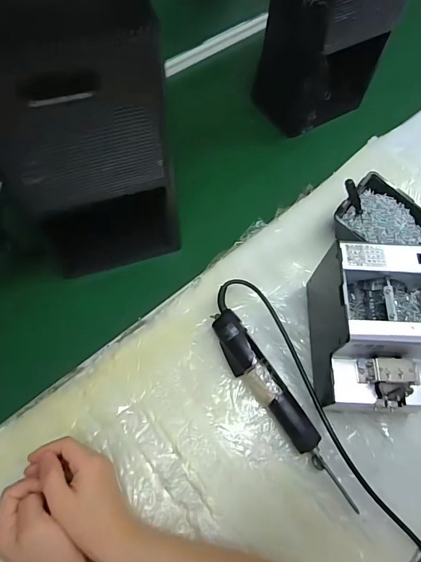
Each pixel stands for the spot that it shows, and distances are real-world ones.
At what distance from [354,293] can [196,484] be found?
1.055 ft

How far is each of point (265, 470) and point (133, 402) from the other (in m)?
0.19

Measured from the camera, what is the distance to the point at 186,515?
456 mm

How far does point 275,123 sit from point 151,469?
24.44 inches

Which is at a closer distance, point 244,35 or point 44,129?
point 44,129

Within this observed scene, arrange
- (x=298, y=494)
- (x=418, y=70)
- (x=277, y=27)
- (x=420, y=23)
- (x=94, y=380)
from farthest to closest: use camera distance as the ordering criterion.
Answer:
(x=420, y=23) > (x=418, y=70) > (x=277, y=27) > (x=94, y=380) > (x=298, y=494)

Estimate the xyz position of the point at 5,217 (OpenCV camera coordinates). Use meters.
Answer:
(-0.242, -0.076, 0.453)

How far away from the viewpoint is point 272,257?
0.59 m

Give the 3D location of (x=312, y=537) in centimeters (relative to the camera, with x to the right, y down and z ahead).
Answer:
(11.7, 29.5, 44.4)

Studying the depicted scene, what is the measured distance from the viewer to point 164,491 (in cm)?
46.4

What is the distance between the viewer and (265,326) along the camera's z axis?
54.6 centimetres

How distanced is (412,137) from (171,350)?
61.8cm

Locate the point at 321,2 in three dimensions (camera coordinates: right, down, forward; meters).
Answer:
(0.143, -0.361, 0.478)

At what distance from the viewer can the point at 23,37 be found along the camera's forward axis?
1.119 feet

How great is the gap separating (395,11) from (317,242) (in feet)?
1.32

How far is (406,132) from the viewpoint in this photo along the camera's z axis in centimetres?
73.0

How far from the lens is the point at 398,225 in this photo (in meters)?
0.57

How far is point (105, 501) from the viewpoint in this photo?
1.305ft

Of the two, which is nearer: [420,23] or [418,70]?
[418,70]

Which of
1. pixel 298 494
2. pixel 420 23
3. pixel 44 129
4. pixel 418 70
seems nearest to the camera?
pixel 44 129

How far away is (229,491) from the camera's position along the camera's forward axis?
467 mm

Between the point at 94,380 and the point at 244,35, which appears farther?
the point at 244,35

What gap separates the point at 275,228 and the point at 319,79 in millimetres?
235
